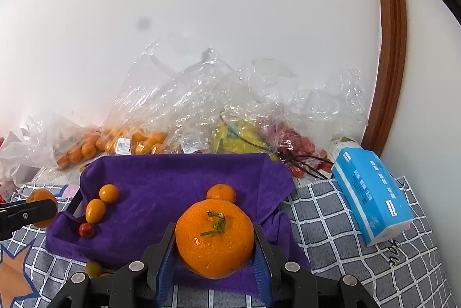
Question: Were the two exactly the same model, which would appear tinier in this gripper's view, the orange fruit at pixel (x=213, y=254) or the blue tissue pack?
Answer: the blue tissue pack

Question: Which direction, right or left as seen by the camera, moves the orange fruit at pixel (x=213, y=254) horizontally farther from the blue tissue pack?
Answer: left

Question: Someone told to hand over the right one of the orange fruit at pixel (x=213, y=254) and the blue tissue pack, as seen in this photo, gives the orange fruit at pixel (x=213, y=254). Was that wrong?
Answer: yes

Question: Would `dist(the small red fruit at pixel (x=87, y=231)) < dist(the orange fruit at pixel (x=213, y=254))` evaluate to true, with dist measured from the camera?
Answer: no

